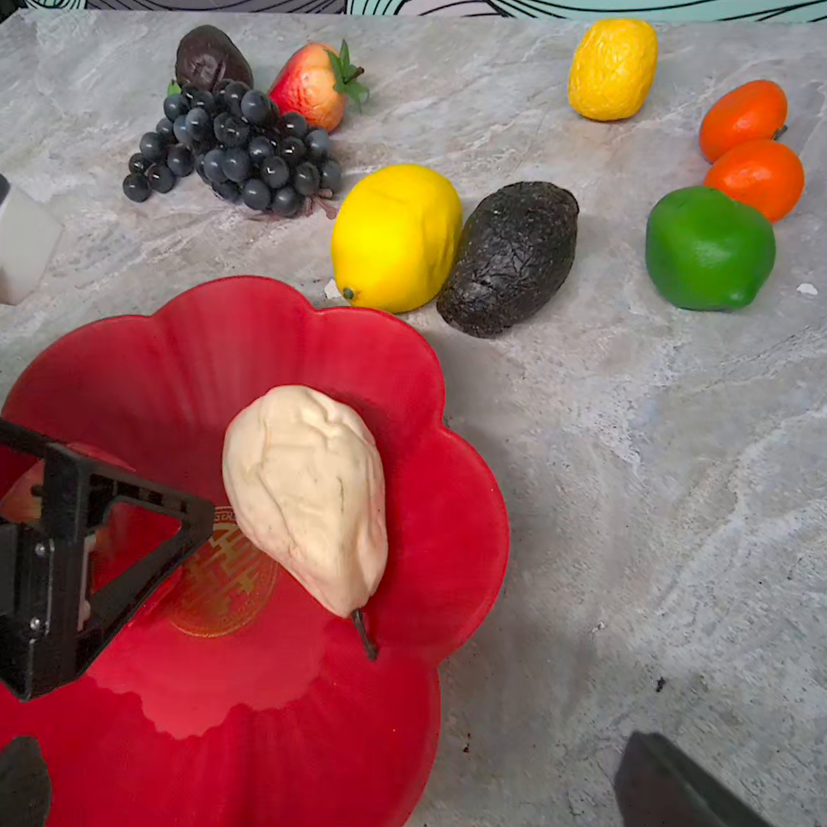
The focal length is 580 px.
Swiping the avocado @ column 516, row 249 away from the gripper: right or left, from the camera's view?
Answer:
Right
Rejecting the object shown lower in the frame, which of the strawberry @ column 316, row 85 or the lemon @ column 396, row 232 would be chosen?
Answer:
The strawberry
